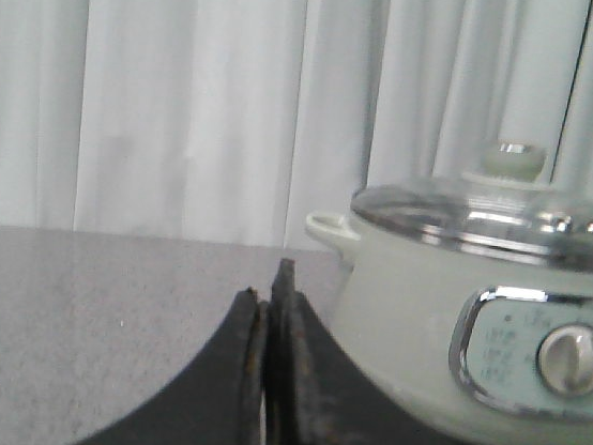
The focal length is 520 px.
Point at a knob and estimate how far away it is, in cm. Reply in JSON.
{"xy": [573, 361], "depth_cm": 29.9}
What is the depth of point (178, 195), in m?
0.79
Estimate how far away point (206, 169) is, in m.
0.78
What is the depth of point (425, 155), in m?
0.80
